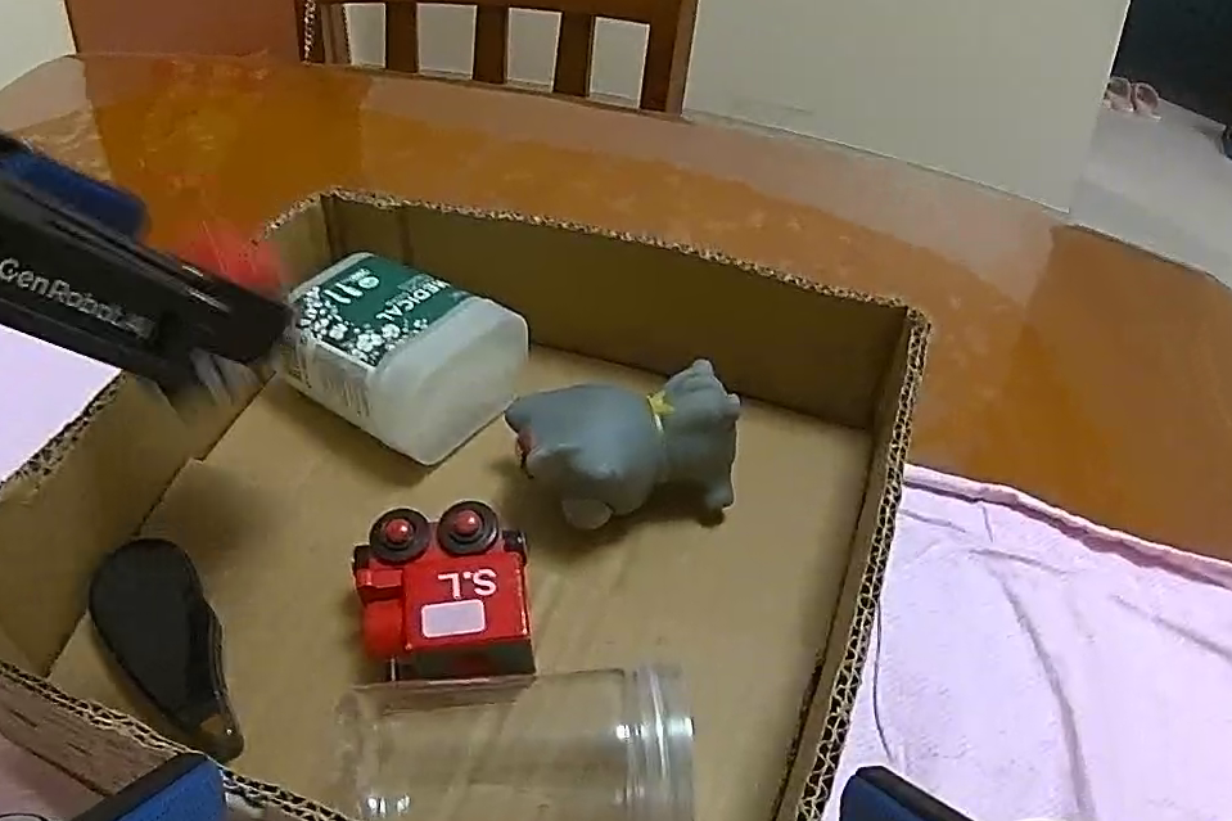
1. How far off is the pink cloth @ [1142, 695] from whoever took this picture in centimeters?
About 29.3 cm.
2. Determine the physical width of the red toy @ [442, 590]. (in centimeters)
About 5.0 cm.
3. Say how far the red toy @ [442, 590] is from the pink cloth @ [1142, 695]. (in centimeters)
About 25.0 cm.
